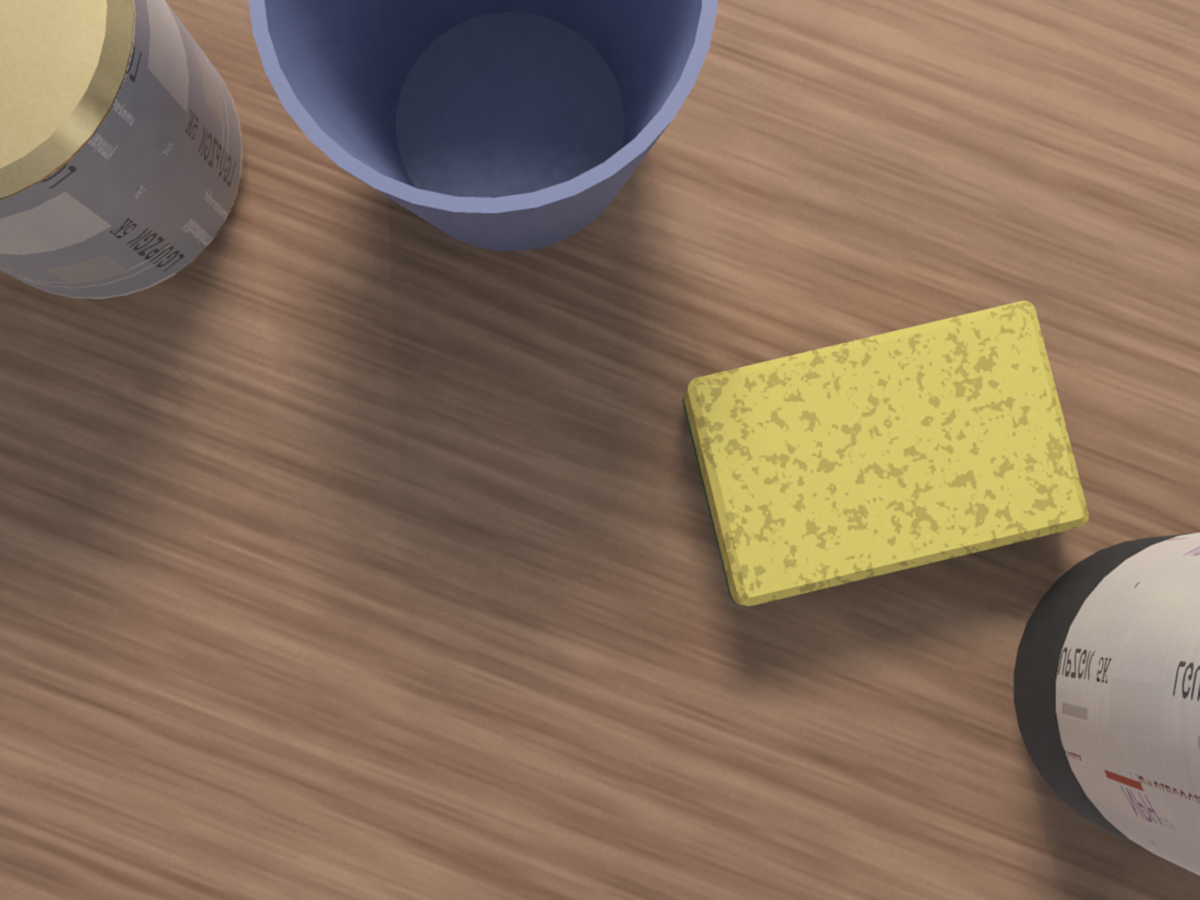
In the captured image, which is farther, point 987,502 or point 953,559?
point 953,559

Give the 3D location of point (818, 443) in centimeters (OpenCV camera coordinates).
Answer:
(5.1, -0.2, 40.1)

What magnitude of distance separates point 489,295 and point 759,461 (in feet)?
0.276

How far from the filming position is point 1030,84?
437mm

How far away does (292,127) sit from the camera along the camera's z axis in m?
0.436

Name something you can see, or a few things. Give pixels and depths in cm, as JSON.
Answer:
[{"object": "sponge", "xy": [883, 454], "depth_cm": 40.0}]

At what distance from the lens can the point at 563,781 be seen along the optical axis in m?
0.423

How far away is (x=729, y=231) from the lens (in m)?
0.434

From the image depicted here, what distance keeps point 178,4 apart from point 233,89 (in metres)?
0.027

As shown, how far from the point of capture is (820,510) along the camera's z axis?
0.399m

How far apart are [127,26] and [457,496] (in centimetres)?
14.7

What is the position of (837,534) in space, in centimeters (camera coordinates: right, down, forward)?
(5.6, 2.0, 39.9)

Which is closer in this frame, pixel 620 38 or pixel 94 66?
pixel 94 66

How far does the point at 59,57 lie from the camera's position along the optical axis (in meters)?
0.325

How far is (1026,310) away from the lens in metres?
0.403

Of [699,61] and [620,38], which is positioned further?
[620,38]

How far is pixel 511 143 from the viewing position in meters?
0.432

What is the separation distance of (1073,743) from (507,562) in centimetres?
14.2
